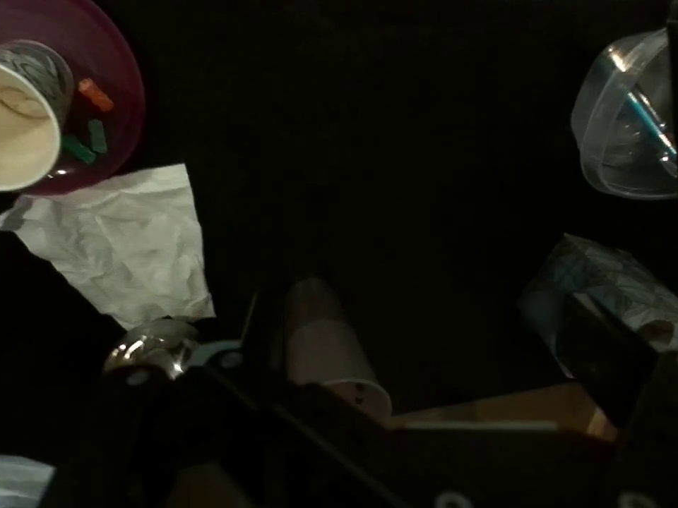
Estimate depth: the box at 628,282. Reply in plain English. It's about 0.566 m away.
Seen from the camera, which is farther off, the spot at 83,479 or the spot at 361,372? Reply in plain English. I'd go with the spot at 361,372.
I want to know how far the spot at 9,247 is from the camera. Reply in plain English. Roughly 0.491 m.
